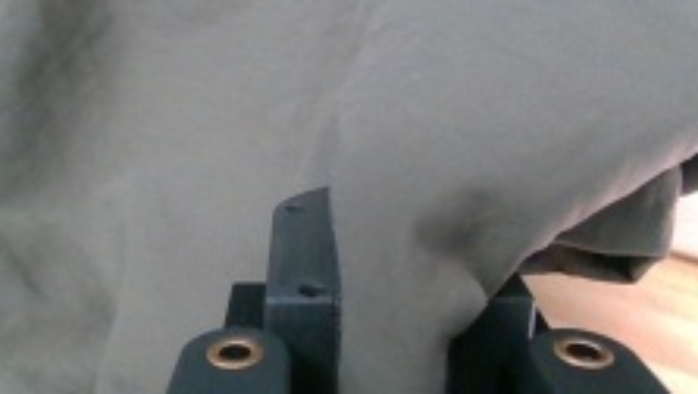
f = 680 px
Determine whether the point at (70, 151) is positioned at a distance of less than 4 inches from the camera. Nope.
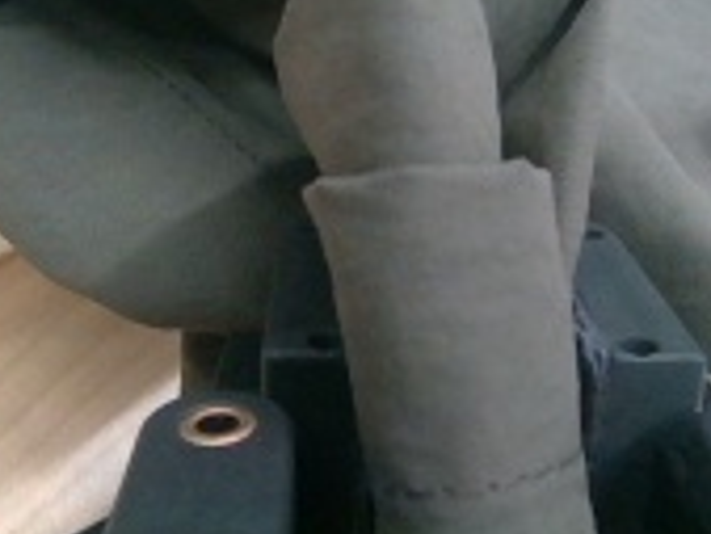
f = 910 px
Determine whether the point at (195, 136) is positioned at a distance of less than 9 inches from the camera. Yep.
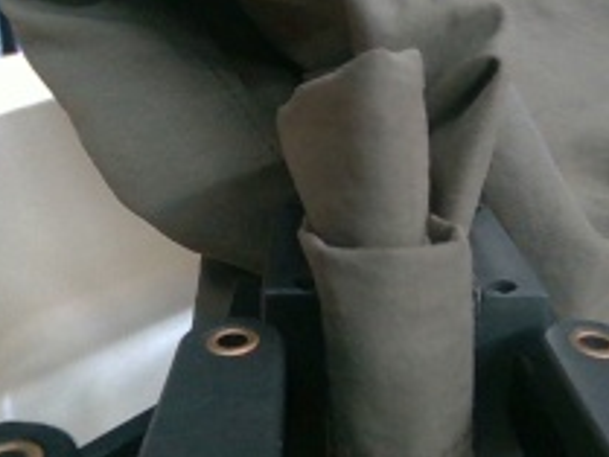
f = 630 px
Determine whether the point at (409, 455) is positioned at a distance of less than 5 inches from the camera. Yep.
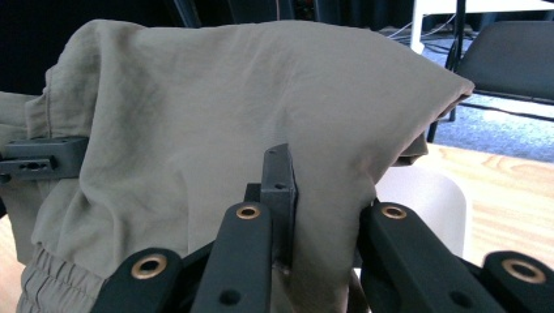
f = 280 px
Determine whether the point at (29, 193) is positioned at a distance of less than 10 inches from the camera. Yep.
